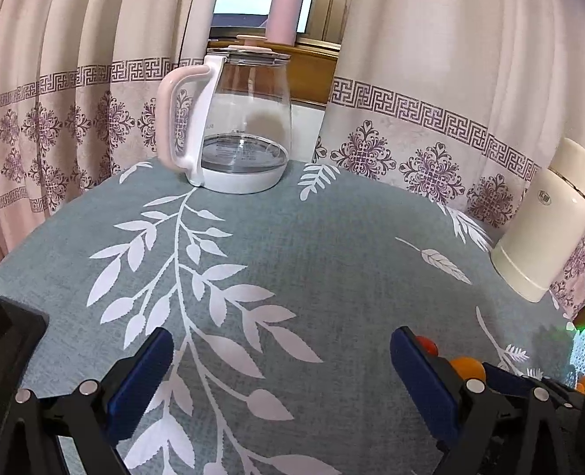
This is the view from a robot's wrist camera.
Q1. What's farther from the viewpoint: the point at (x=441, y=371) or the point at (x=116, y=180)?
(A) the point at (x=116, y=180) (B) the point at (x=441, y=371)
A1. (A) the point at (x=116, y=180)

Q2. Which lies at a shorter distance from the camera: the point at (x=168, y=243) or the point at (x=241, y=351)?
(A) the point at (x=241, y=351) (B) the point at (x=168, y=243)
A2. (A) the point at (x=241, y=351)

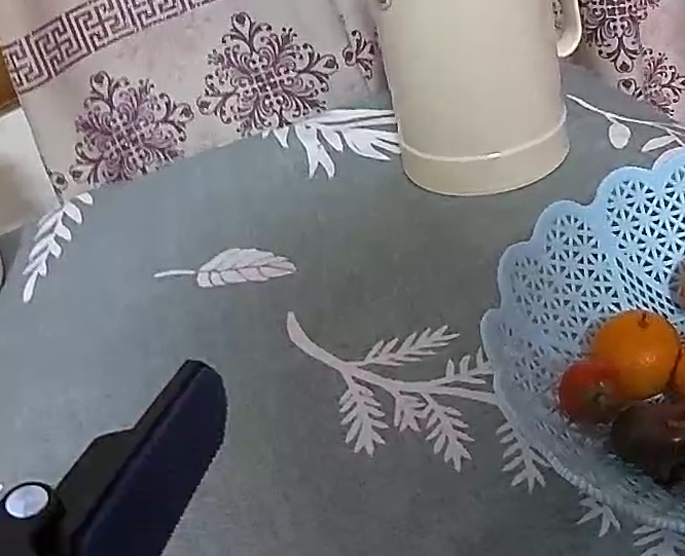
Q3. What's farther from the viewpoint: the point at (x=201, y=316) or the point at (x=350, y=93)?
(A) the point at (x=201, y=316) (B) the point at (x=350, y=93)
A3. (B) the point at (x=350, y=93)

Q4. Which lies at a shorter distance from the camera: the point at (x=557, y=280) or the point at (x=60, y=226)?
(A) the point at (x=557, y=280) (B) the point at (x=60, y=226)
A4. (A) the point at (x=557, y=280)

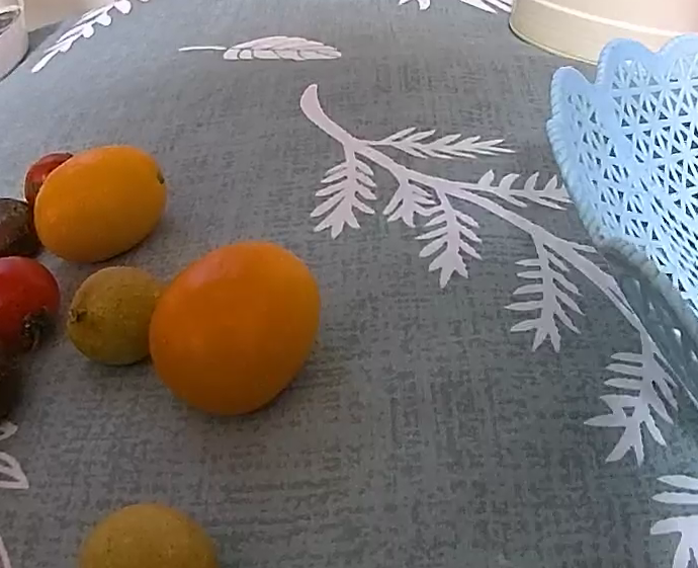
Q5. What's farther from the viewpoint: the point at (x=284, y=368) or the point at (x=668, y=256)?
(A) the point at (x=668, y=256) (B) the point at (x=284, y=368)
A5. (A) the point at (x=668, y=256)

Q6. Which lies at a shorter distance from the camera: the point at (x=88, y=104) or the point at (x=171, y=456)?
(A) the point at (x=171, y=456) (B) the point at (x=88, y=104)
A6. (A) the point at (x=171, y=456)

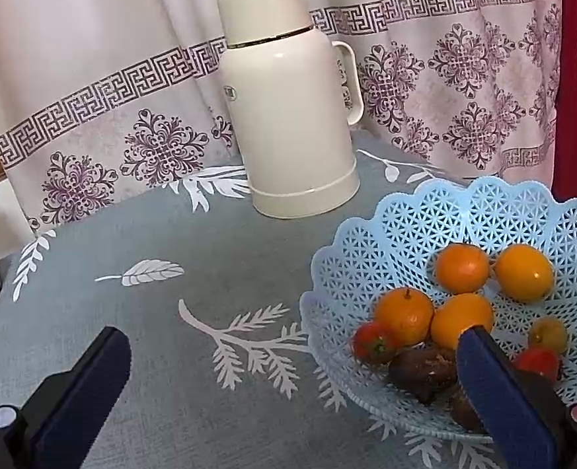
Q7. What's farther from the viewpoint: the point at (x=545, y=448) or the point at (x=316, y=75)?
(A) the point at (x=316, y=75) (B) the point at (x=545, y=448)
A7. (A) the point at (x=316, y=75)

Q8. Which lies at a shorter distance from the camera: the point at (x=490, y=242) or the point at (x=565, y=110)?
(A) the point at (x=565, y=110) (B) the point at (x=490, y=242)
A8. (B) the point at (x=490, y=242)

